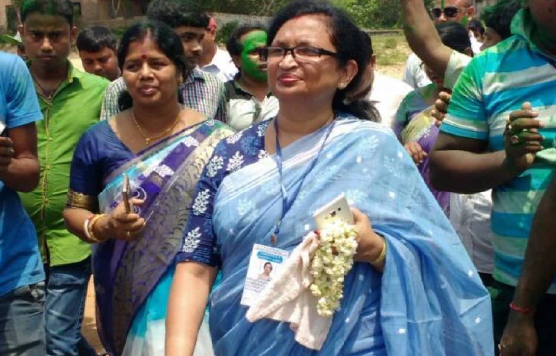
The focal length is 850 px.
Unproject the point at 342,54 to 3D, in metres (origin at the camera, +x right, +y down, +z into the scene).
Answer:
(0.20, -0.38, 2.60)

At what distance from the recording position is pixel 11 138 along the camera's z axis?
3453 millimetres

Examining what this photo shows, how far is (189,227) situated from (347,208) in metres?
0.65

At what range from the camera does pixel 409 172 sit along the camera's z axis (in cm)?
254

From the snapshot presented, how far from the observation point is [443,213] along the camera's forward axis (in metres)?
2.59

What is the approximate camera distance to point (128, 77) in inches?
145

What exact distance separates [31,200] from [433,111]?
2166 mm

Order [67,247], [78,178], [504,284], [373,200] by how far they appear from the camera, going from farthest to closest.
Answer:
1. [67,247]
2. [78,178]
3. [504,284]
4. [373,200]

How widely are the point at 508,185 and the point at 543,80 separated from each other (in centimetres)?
37

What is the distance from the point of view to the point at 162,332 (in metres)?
3.47

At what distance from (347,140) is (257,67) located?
2.61 meters

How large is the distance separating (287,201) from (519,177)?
88 centimetres

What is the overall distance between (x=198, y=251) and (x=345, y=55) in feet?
2.50

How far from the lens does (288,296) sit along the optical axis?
235cm

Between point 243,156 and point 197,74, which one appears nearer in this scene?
point 243,156

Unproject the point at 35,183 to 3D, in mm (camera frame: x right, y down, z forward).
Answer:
(-1001, 22, 3513)

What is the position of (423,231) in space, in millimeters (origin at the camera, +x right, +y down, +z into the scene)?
(426, 155, 2484)

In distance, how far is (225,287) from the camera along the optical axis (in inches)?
101

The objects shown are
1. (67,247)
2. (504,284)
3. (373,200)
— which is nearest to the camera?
(373,200)

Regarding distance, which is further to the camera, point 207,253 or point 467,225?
point 467,225

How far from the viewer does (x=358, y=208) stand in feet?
7.91

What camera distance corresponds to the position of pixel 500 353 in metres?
2.81
